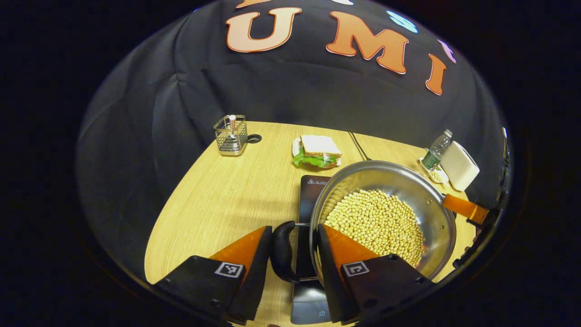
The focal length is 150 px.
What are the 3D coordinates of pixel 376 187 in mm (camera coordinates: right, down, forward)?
(167, 49, 239)

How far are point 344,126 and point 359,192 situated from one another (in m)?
0.482

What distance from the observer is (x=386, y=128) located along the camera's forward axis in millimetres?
587

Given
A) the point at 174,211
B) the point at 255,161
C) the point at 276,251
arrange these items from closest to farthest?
the point at 276,251
the point at 174,211
the point at 255,161

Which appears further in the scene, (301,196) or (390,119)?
(390,119)

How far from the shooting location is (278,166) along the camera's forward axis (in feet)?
1.252

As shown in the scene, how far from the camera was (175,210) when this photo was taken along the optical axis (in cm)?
22.9

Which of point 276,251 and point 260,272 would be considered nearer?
point 260,272

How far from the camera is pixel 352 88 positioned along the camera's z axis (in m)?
0.483

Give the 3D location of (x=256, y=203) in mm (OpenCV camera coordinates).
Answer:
(-67, 90, 284)

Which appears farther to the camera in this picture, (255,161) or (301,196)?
(255,161)

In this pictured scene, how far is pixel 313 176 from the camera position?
0.300 metres

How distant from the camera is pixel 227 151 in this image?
15.23 inches

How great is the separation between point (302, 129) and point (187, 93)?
55.4cm

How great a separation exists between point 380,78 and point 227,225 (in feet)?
2.487

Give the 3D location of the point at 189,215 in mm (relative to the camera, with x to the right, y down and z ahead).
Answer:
(-206, 120, 229)

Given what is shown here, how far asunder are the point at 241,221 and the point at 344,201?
0.625ft

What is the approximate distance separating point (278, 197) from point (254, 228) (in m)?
0.092

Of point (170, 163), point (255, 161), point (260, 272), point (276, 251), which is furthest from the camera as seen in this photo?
point (170, 163)

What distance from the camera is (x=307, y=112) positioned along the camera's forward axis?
600 millimetres

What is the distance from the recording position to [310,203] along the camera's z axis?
0.811ft

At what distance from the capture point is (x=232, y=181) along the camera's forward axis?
1.058 ft

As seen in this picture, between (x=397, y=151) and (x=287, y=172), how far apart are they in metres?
0.517
